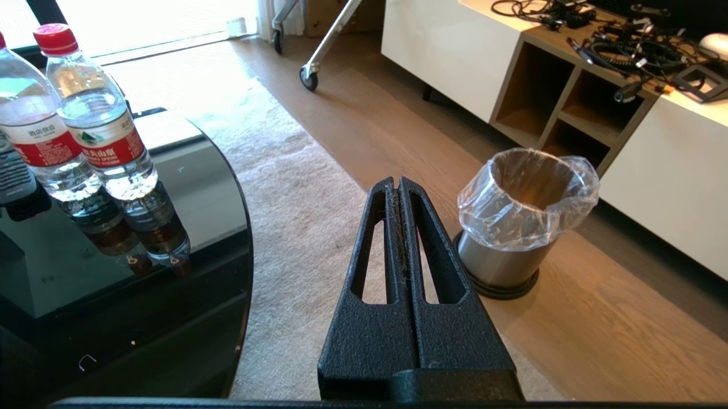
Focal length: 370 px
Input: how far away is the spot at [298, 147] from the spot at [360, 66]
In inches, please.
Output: 27.3 inches.
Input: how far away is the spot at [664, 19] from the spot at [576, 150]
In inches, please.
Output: 16.5 inches.
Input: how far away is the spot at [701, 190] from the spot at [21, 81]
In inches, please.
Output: 46.2 inches.
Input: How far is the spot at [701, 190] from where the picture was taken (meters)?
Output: 0.812 meters.
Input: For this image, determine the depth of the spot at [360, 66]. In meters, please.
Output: 1.742 meters.
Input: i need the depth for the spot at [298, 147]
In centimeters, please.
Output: 126.9 centimeters.
